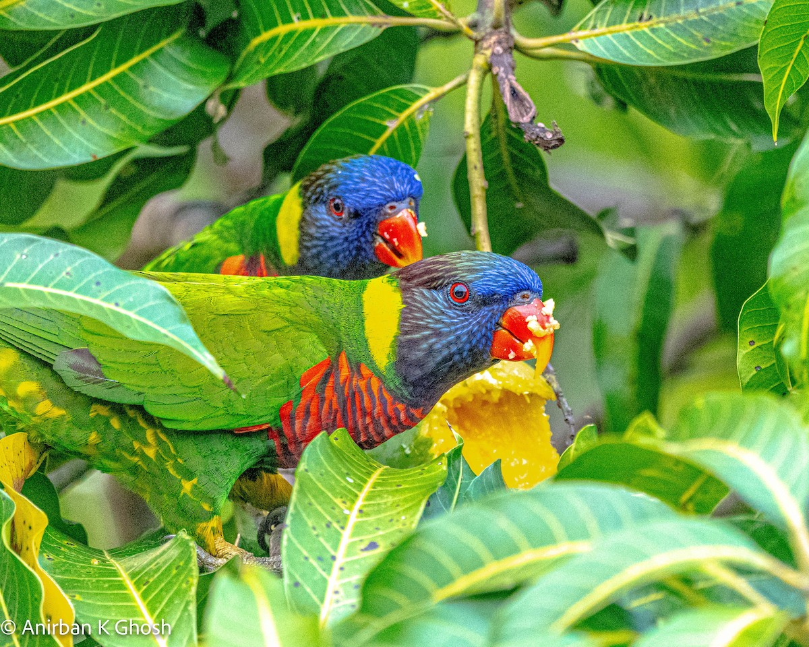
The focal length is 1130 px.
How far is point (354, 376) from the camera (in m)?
0.32
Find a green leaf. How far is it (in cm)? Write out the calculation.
Position in the image: (634, 324)
Endpoints: (615, 431), (651, 227)
Size in pixels = sqrt((651 - 615)^2 + (431 - 227)^2) = 207 px
Actual size: about 7.5 cm
Depth = focal length * actual size / size in pixels = 1130 * 7.5 / 207 = 40.9 cm
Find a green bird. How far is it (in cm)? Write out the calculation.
Position in the image: (316, 226)
Endpoints: (146, 267), (418, 201)
Size in pixels = sqrt((418 - 146)^2 + (267 - 201)^2) = 280 px
Actual size: about 9.8 cm
Depth = focal length * actual size / size in pixels = 1130 * 9.8 / 280 = 39.5 cm
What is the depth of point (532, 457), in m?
0.32
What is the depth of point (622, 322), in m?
0.41
